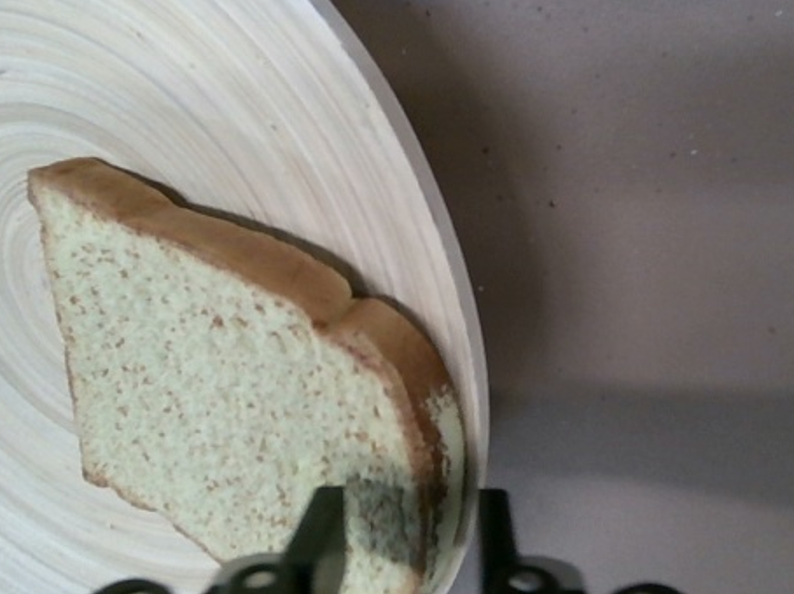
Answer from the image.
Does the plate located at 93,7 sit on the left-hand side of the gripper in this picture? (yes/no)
Yes

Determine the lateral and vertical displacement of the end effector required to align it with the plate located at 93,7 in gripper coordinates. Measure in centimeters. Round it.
8 left; 13 up

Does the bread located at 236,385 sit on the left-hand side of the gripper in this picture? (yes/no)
Yes

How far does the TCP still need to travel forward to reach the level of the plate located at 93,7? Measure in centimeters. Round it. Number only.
2

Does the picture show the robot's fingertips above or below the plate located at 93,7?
Below

